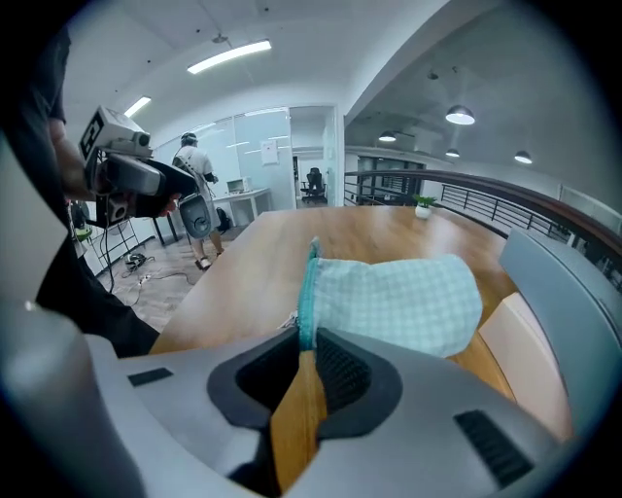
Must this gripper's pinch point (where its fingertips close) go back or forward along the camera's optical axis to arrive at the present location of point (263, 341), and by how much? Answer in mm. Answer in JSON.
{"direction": "back", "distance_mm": 27}

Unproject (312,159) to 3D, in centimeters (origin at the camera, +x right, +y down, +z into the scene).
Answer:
(4.7, -331.9, 454.7)

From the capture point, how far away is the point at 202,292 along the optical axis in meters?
0.209

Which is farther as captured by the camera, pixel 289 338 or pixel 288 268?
pixel 288 268

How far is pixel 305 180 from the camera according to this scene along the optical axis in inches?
193.35

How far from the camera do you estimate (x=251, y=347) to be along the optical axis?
2.77 inches

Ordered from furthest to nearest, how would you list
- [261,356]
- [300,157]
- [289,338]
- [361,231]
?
[300,157], [361,231], [289,338], [261,356]

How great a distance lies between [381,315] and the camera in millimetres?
146

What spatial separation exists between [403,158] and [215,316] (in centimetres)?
681.4

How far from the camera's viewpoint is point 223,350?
6.2cm

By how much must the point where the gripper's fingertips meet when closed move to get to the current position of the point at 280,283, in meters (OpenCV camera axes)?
(-0.041, -0.008, 0.117)

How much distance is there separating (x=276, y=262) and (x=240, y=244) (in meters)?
0.150

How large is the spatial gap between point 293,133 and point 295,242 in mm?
5168

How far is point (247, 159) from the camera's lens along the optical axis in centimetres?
248.3

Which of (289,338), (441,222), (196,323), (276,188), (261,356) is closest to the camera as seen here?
(261,356)

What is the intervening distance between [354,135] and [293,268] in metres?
5.633

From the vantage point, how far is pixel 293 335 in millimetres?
98

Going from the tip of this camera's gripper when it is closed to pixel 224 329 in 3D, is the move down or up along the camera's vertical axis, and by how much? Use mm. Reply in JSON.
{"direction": "down", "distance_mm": 37}

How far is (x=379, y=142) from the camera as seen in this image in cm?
401.7

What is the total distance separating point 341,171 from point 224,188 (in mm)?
2485

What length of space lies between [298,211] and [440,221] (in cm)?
58.5

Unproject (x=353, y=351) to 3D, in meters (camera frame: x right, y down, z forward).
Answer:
(0.022, 0.050, 0.066)

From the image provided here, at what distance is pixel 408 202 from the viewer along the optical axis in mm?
1123

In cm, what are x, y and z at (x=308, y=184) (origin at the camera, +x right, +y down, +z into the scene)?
(-8.6, -238.0, 465.6)

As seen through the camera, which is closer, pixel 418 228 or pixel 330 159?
pixel 418 228

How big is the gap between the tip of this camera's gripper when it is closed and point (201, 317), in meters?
0.159

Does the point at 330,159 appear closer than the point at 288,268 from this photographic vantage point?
No
